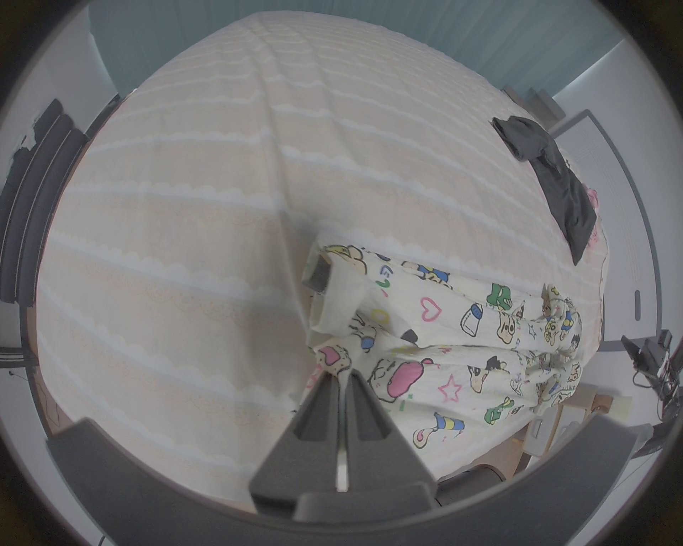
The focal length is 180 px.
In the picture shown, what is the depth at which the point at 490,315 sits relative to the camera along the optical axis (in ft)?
0.505

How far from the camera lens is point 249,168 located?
150mm

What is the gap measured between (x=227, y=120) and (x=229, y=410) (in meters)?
0.298

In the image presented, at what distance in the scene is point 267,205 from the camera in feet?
0.485

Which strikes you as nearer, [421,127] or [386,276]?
[386,276]

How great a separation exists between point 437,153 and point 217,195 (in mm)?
278

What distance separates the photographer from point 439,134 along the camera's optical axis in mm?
228

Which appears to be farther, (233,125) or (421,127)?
(421,127)

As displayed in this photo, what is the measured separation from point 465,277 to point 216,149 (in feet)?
0.998

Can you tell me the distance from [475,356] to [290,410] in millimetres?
167

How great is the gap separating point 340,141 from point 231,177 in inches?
4.83

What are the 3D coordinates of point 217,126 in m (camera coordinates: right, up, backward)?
(-0.144, 0.172, -0.152)

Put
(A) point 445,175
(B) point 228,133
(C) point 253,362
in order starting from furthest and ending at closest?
(A) point 445,175, (B) point 228,133, (C) point 253,362

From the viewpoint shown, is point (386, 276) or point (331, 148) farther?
point (331, 148)

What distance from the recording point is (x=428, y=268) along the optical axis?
170 millimetres

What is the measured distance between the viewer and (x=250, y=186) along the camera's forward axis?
5.81 inches

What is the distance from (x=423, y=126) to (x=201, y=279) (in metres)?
0.347

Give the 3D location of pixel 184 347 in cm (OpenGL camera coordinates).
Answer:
(-12.5, -5.9, -11.2)

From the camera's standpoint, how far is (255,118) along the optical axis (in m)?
0.163

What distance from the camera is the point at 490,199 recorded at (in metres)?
0.225

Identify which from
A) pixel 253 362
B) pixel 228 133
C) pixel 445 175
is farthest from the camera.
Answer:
pixel 445 175

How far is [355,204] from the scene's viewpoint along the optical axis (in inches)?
6.60

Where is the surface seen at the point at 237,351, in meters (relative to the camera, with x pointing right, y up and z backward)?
(-0.079, -0.059, -0.122)
